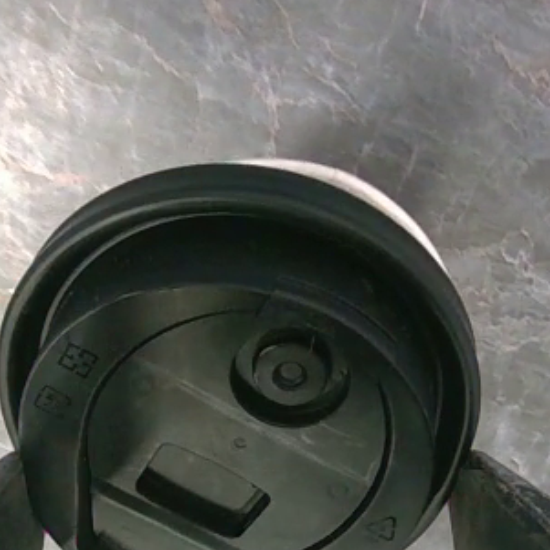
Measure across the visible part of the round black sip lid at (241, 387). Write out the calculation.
Physical size ≈ 7.7 cm
Edge pixels: (23, 455), (466, 318)
Size in pixels = √((466 − 23)² + (455 − 318)²) = 464 px
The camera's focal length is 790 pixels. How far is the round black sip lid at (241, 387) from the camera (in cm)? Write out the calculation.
Depth = focal length × physical size / size in pixels = 790 × 7.7 / 464 = 13.1 cm
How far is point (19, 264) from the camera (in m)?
0.27
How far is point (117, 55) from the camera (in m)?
0.24
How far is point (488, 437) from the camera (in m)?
0.29
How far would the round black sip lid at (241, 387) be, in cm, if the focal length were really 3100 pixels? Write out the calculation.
Depth = focal length × physical size / size in pixels = 3100 × 7.7 / 464 = 51.4 cm
